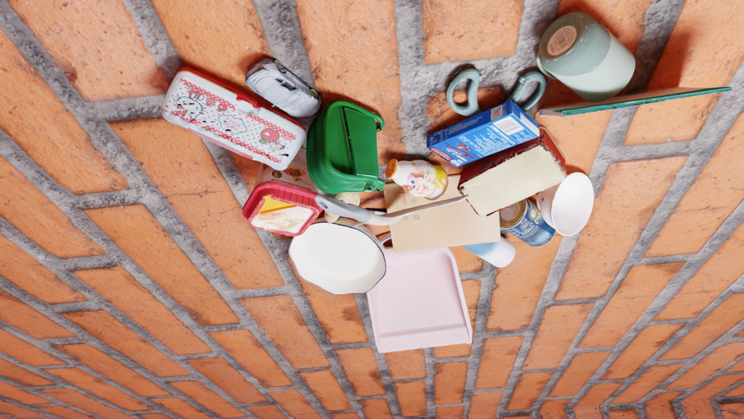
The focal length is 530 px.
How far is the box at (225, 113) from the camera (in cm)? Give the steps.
Opposite edges: (168, 89), (298, 151)
Real size ≈ 20.9 cm
Apparent size = √((298 - 168)² + (151 - 89)²) = 144 px
Depth = focal length × real size / apparent size = 530 × 20.9 / 144 = 76.9 cm
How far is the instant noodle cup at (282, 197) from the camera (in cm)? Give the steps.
Opposite edges: (300, 148), (300, 234)
Real size ≈ 14.3 cm
Apparent size = 234 - 148 = 86 px
Depth = focal length × real size / apparent size = 530 × 14.3 / 86 = 88.1 cm
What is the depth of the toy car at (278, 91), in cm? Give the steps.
Opposite edges: (253, 65), (314, 114)
Real size ≈ 11.3 cm
Apparent size = √((314 - 253)² + (114 - 65)²) = 78 px
Depth = focal length × real size / apparent size = 530 × 11.3 / 78 = 76.8 cm
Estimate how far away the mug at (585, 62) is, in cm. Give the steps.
Opposite edges: (546, 28), (624, 87)
Real size ≈ 13.0 cm
Apparent size = √((624 - 546)² + (87 - 28)²) = 98 px
Depth = focal length × real size / apparent size = 530 × 13.0 / 98 = 70.3 cm
